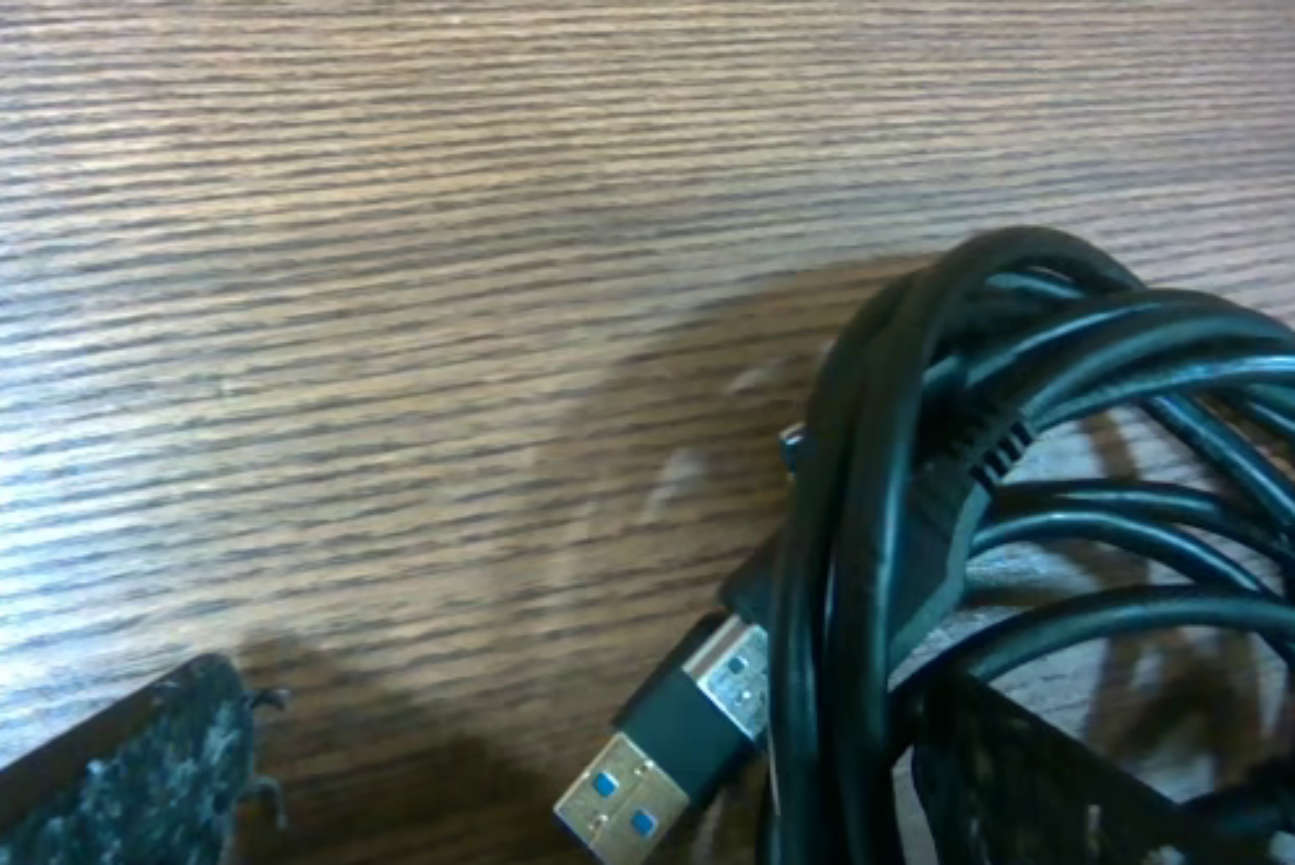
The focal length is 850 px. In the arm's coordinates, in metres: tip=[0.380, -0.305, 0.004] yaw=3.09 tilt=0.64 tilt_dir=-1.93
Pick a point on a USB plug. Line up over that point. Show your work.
USB plug: pixel (664, 753)
Going straight down, the gripper lands at: (556, 688)
Error right in the image ≈ 0.011 m
Error up in the image ≈ -0.006 m
Image right, in the arm's axes = (cos(yaw), sin(yaw)) = (cos(3.09), sin(3.09)) = (-0.999, 0.052)
Image up, in the arm's axes = (-sin(yaw), cos(yaw)) = (-0.052, -0.999)
Move = error right × image right + error up × image up = 0.011 × (-0.999, 0.052) + (-0.006) × (-0.052, -0.999) = (-0.011, 0.007) m
New position = tip + move = (0.380, -0.305) + (-0.011, 0.007) = (0.369, -0.298) m
Distance to move = √((-0.011)² + 0.007²) = 0.013 m
Already lined up (within 0.02 m)? 0.013 < 0.02, so yes
